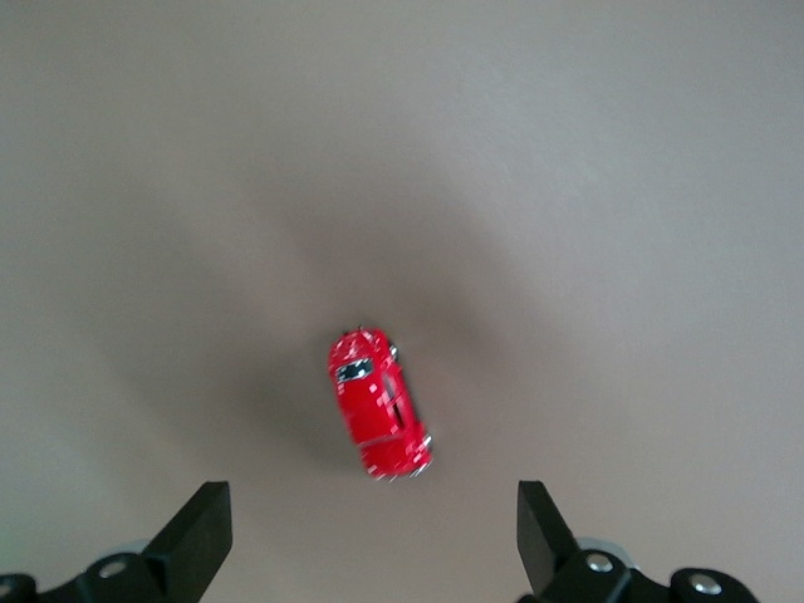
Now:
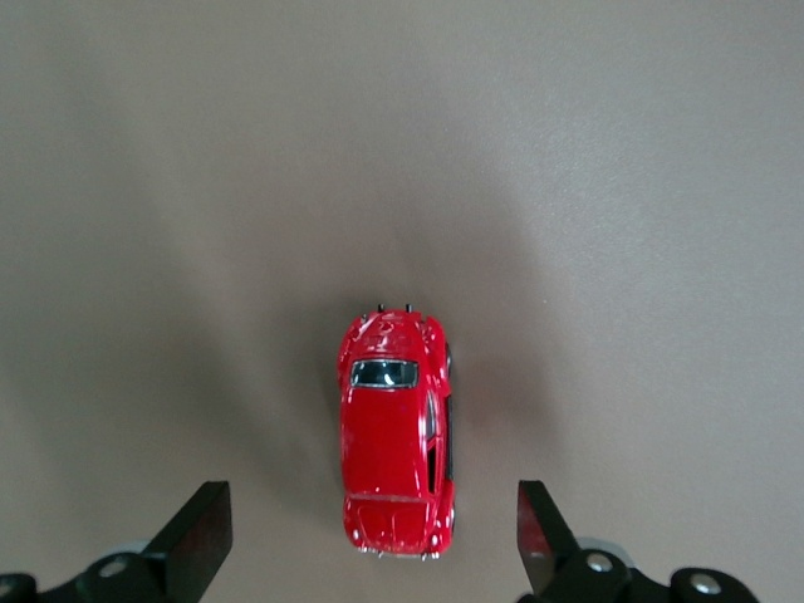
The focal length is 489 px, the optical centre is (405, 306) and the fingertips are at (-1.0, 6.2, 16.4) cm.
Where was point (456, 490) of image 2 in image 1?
[426, 424]
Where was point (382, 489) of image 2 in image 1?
[373, 438]
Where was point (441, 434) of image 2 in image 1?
[400, 395]
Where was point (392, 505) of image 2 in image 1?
[383, 445]
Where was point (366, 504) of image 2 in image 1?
[368, 448]
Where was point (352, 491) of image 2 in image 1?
[357, 443]
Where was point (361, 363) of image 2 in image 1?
[341, 368]
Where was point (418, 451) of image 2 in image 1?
[386, 409]
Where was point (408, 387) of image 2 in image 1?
[370, 374]
